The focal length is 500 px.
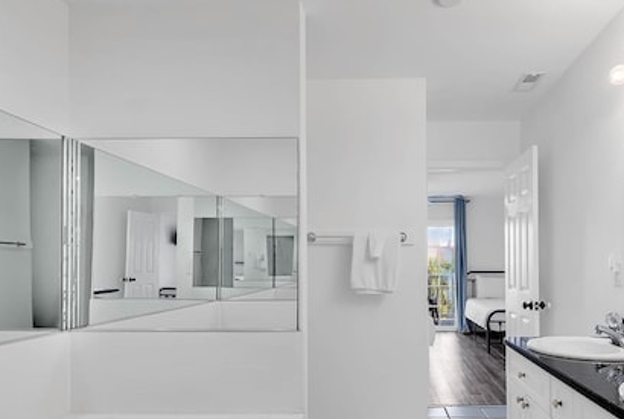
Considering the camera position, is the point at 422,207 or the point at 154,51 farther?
the point at 422,207

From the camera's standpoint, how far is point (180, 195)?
2503 millimetres

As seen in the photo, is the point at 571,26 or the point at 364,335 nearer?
the point at 571,26

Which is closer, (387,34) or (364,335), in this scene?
(387,34)

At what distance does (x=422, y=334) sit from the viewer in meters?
3.15

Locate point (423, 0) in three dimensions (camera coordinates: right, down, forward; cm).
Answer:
(53, -97, 235)

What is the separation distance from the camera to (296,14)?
2.41 metres

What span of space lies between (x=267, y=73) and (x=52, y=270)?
131 centimetres

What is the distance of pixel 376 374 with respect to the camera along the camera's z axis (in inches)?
124

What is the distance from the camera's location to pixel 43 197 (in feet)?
7.43

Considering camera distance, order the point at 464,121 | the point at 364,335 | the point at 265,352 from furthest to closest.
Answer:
1. the point at 464,121
2. the point at 364,335
3. the point at 265,352

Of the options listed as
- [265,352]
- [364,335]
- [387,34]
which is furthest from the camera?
[364,335]

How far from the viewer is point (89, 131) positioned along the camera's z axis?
2.47m

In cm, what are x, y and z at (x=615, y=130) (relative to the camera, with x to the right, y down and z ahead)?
(157, -41, 247)

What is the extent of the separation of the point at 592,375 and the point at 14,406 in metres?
2.18

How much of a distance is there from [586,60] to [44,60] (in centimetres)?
280

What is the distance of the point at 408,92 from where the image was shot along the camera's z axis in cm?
330

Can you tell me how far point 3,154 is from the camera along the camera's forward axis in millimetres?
2057

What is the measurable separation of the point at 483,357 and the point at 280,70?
483 cm

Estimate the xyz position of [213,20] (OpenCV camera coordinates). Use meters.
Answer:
(-0.45, -0.88, 2.45)

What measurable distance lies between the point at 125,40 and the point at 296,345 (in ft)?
5.39

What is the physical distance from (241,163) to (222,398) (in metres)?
1.10

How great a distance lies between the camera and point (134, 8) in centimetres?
250
